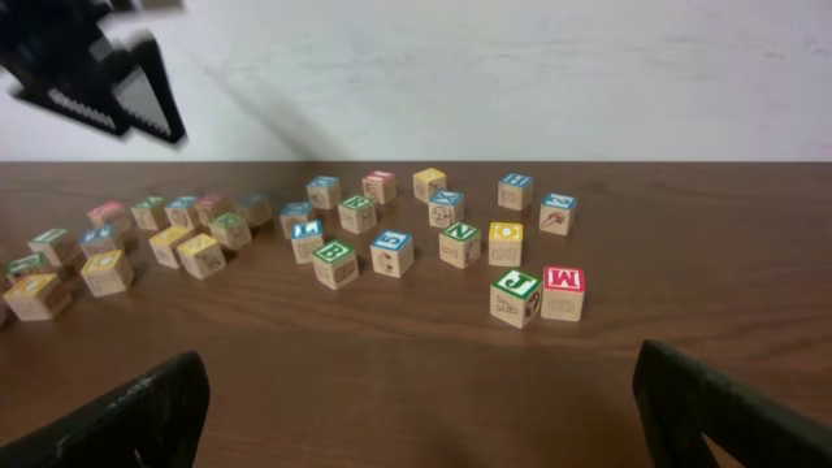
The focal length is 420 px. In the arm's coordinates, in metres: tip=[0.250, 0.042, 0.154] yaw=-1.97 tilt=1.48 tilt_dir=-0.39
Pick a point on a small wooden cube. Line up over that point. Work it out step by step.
Small wooden cube: pixel (515, 287)
Spot straight below the gripper: below the picture
Offset right in the picture ≈ 0.067 m
Offset up in the picture ≈ 0.196 m
Picture right, in the arm's axes = (cos(yaw), sin(yaw)) = (cos(-1.97), sin(-1.97)) = (-0.389, -0.921)
Picture up, in the arm's axes = (-sin(yaw), cos(yaw)) = (0.921, -0.389)
Move = offset right × picture right + offset up × picture up = 0.067 × (-0.389, -0.921) + 0.196 × (0.921, -0.389) = (0.154, -0.138) m
New position = tip + move = (0.250, 0.042) + (0.154, -0.138) = (0.404, -0.096) m
Length of the move = √(0.154² + (-0.138)²) = 0.207 m
Lined up already (within 0.02 m)? 0.207 ≥ 0.02, so no
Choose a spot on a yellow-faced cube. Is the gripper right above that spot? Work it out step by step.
Yellow-faced cube: pixel (507, 232)
Spot straight below the gripper: below the picture
Offset right in the picture ≈ 0.076 m
Offset up in the picture ≈ 0.275 m
Picture right, in the arm's axes = (cos(yaw), sin(yaw)) = (cos(-1.97), sin(-1.97)) = (-0.389, -0.921)
Picture up, in the arm's axes = (-sin(yaw), cos(yaw)) = (0.921, -0.389)
Move = offset right × picture right + offset up × picture up = 0.076 × (-0.389, -0.921) + 0.275 × (0.921, -0.389) = (0.224, -0.177) m
New position = tip + move = (0.250, 0.042) + (0.224, -0.177) = (0.474, -0.135) m
Length of the move = √(0.224² + (-0.177)²) = 0.285 m
Lined up (within 0.02 m)? 0.285 ≥ 0.02, so no
